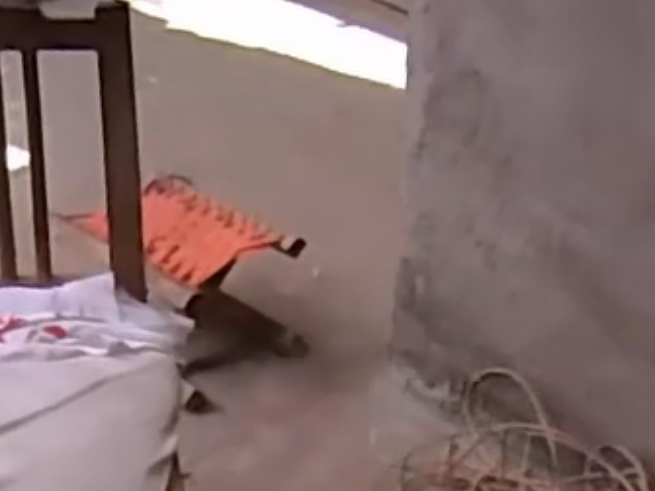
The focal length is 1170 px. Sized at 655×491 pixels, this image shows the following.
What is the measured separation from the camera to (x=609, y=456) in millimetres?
1389

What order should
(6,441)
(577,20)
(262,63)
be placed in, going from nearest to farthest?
(6,441)
(577,20)
(262,63)

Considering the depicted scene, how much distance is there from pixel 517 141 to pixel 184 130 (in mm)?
1588

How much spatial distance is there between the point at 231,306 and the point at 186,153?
1243 mm

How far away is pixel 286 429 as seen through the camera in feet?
5.330

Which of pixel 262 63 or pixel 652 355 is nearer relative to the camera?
pixel 652 355

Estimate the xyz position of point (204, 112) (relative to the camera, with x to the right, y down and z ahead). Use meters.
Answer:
(-0.295, -0.315, 2.812)

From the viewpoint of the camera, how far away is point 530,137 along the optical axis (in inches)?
52.55

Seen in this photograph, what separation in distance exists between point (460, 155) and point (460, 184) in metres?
0.037

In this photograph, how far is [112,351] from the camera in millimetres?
1058

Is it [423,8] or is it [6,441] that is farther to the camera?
[423,8]

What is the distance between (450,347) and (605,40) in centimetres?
48.9

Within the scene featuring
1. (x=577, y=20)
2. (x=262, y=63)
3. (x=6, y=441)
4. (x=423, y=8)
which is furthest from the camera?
(x=262, y=63)

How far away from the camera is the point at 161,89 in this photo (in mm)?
2808

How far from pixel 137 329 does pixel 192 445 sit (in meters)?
0.488

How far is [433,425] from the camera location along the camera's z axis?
5.043 feet

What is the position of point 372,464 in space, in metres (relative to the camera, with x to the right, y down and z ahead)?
(0.055, 0.271, 1.426)

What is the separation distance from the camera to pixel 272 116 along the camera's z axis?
2.763 meters

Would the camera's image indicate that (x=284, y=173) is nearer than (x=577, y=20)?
No

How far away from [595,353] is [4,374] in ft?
2.267

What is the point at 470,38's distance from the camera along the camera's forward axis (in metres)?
1.345

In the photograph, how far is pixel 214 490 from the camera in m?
1.452

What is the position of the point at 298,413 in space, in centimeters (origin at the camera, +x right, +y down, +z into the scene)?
(-4.2, 23.8, 163.6)
